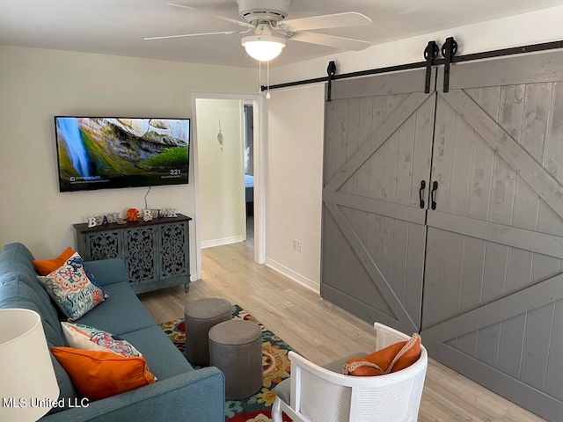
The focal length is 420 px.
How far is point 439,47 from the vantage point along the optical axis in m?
3.14

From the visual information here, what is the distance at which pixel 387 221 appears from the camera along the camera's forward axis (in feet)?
12.0

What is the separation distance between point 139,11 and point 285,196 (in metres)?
2.88

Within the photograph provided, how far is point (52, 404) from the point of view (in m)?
1.20

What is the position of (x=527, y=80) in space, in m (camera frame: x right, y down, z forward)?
(1.53, -0.81, 2.62)

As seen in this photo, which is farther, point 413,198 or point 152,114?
point 152,114

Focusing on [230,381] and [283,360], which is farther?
[283,360]

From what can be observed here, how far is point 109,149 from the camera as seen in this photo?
420cm

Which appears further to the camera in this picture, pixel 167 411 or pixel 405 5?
pixel 405 5

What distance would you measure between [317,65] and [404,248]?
2.11 meters

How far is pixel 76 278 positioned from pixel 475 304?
2.91m

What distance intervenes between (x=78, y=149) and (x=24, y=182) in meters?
0.58

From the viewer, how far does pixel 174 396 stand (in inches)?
70.2

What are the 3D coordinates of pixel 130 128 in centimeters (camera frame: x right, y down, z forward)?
(-153, -83, 427)

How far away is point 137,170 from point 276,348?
2336mm

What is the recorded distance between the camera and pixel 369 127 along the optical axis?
147 inches

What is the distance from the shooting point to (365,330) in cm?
387

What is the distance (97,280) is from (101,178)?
116 centimetres

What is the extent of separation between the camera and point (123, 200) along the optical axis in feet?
14.8

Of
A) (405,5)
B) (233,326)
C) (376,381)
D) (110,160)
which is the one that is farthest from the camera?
(110,160)

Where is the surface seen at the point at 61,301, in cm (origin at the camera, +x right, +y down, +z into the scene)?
(-153, 63, 292)

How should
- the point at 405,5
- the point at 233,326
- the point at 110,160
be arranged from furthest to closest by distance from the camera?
the point at 110,160, the point at 233,326, the point at 405,5

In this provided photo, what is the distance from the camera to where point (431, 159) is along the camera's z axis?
323cm
